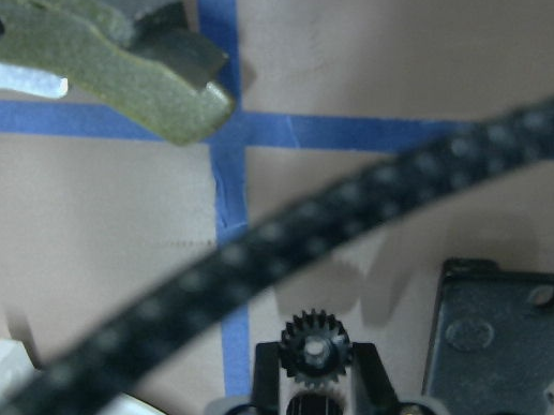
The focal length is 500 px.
Depth estimate for the small black bearing gear at [315, 341], please.
The small black bearing gear at [315, 341] sits about 0.150 m away.
